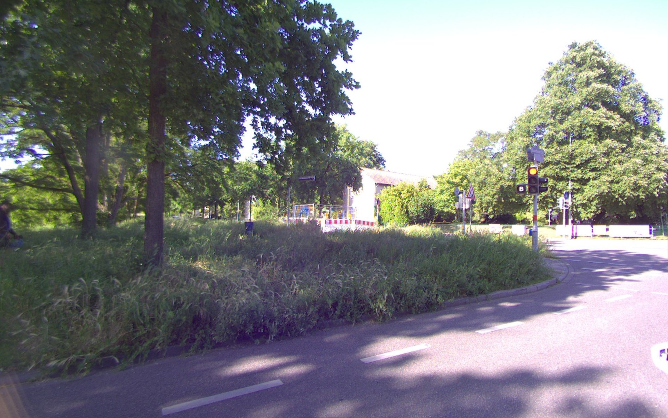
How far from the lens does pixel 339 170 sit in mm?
33502

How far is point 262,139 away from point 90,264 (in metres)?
3.93

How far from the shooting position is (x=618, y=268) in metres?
10.2

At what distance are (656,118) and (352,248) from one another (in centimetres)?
3381

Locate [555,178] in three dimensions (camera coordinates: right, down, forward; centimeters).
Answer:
(1892, -276, 2958)

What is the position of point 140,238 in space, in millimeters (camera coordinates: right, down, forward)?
(-3128, 416, 5463)

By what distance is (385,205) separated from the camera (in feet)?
157

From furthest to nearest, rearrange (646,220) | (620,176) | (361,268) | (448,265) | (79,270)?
(646,220), (620,176), (361,268), (448,265), (79,270)

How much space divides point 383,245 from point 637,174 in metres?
26.1

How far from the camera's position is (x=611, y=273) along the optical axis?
935cm

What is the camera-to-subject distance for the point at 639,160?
24.7 m

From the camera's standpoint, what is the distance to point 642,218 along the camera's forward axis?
31.3m

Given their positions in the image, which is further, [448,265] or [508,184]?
[508,184]

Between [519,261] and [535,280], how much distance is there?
513mm

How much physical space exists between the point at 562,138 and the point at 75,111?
33.5m

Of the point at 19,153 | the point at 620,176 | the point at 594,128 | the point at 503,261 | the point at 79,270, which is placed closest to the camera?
the point at 79,270

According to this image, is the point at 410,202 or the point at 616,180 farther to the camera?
the point at 410,202

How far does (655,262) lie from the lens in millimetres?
11597

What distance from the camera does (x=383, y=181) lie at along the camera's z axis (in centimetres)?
5891

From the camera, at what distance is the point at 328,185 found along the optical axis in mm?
31648

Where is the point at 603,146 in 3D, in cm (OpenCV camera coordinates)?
(2100, -494, 2690)

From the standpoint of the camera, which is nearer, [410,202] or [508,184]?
[508,184]

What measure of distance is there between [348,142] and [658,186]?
2348 cm
